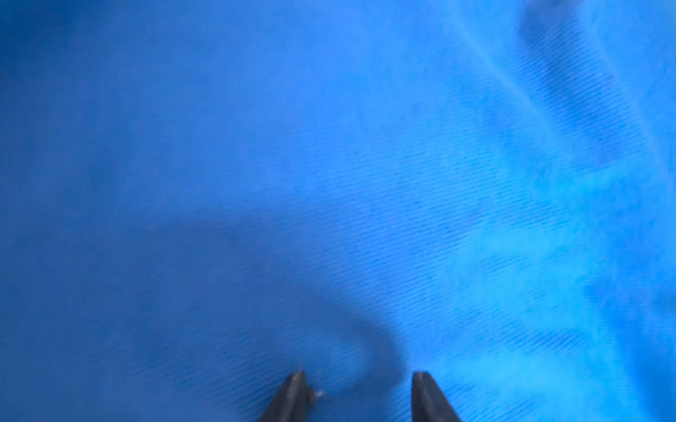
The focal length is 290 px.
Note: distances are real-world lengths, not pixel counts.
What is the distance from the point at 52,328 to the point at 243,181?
6.5 centimetres

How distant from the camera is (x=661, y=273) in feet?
0.322

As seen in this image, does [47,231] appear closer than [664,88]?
Yes

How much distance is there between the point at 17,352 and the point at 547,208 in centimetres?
17.0

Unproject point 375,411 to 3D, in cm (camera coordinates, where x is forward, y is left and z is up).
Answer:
(8.8, -1.2, -5.9)

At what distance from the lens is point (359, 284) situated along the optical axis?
9.4cm

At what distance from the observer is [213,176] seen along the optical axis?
9.3 centimetres

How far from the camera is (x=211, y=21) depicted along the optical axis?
9.6cm

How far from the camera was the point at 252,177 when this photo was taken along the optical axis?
94mm

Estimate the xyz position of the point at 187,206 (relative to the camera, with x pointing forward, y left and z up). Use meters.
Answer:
(0.092, 0.045, 0.001)

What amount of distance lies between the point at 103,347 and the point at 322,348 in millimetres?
63

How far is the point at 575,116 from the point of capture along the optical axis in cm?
10.4

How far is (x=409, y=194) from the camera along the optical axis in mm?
101

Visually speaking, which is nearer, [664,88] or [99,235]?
[99,235]

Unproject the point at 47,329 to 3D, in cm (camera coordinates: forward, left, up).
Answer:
(8.5, 8.1, -3.1)

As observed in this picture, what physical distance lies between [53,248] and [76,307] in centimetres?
1.7

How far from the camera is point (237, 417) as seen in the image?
0.090 m

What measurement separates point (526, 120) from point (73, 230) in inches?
5.90

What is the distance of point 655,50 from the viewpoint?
0.113 metres

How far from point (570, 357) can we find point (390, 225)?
0.258ft

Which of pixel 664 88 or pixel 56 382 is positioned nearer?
pixel 56 382
